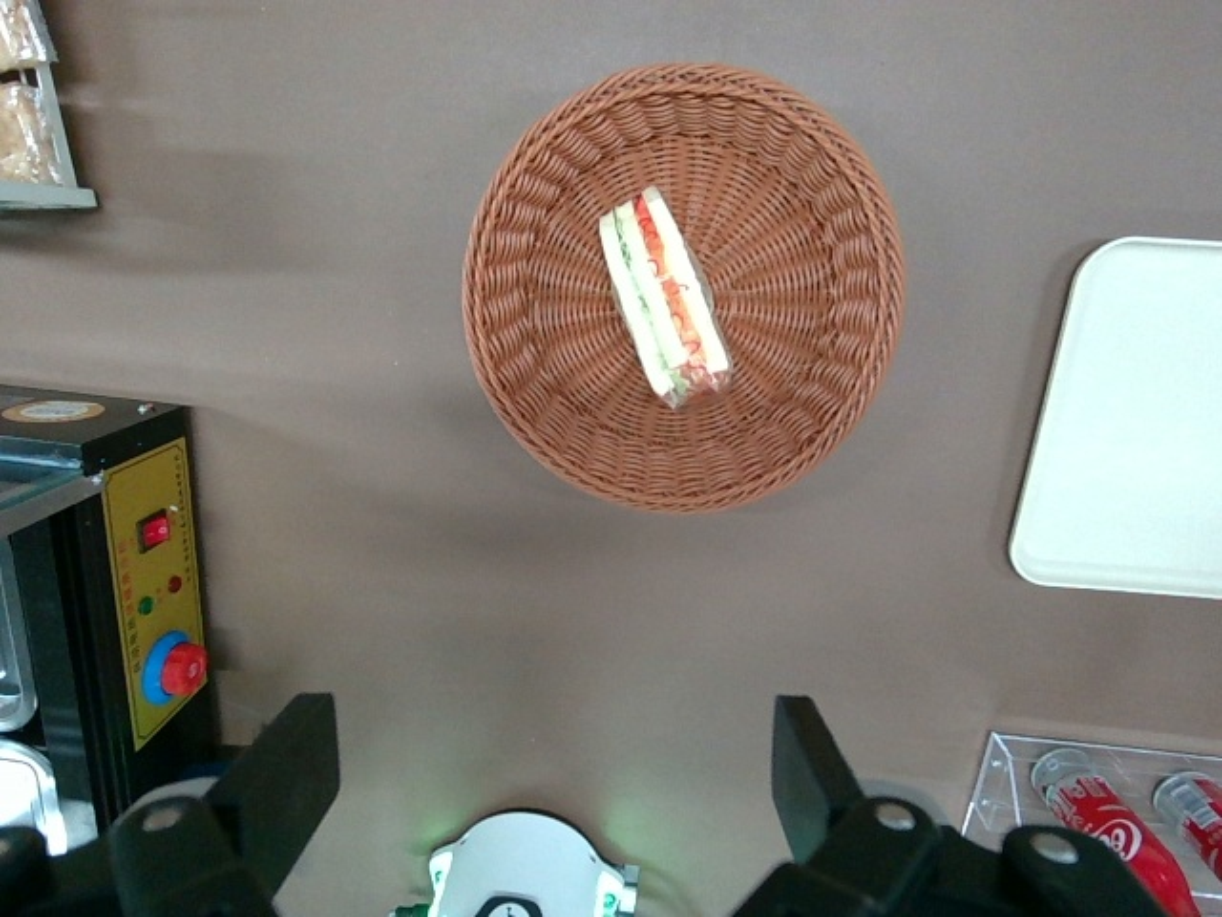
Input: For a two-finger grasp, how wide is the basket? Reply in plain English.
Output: It's about 291 mm across.
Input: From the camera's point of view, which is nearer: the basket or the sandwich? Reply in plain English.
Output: The sandwich is in front.
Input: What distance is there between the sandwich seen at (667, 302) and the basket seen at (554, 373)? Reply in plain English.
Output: It's about 133 mm.
